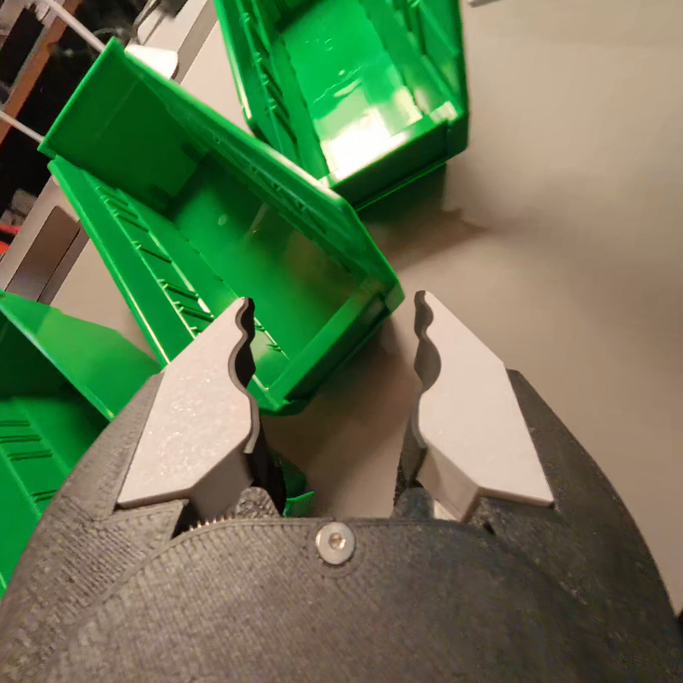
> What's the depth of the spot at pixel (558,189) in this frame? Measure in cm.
around 18.4 centimetres
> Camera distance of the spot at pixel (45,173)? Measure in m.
around 1.325 metres
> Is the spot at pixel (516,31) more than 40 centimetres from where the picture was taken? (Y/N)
N
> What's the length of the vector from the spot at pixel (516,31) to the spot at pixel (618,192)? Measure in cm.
around 14.1 centimetres
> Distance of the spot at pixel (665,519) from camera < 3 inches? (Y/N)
N
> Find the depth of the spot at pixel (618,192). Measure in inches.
around 6.8 inches
